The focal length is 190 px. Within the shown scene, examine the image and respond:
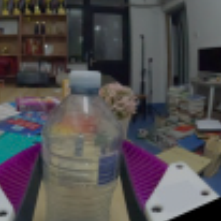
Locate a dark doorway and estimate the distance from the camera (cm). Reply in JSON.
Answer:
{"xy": [108, 35], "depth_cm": 342.6}

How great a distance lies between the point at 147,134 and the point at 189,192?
2.643 m

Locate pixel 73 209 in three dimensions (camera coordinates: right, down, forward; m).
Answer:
(-0.022, 0.073, 0.120)

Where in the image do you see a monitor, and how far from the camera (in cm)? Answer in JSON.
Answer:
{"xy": [213, 58], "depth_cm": 227.2}

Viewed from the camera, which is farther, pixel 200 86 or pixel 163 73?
pixel 163 73

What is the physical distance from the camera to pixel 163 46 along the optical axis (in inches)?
147.96

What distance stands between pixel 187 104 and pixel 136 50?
1.935m

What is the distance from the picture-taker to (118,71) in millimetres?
3665

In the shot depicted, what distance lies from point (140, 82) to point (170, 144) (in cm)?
212.1

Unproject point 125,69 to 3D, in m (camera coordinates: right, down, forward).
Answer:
(0.309, -0.801, 3.689)

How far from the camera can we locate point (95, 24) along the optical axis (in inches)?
130.08

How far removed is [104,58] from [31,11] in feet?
5.396

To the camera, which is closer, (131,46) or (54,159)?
(54,159)

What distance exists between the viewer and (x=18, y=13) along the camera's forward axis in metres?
2.637

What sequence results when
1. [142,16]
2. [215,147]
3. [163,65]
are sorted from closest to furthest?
[215,147]
[142,16]
[163,65]

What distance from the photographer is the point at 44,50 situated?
2.916 m

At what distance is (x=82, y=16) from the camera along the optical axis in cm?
317.9

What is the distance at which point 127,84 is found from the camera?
3776 mm

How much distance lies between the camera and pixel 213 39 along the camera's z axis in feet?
7.367
